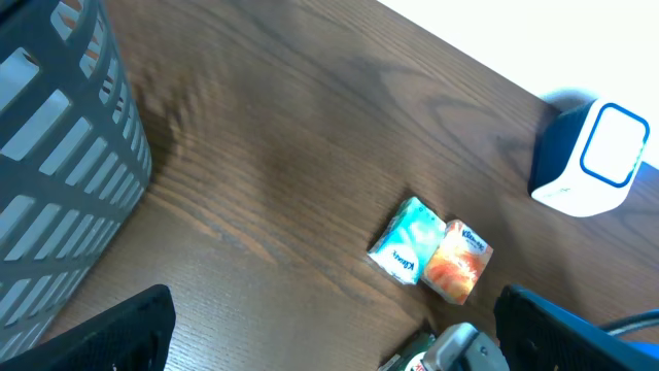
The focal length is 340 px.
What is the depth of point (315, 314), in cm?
32.3
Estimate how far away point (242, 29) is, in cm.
37.5
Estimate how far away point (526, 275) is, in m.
0.395
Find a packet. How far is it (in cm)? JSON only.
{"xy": [404, 248], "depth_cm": 32.9}
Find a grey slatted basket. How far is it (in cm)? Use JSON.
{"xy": [74, 145], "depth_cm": 18.4}
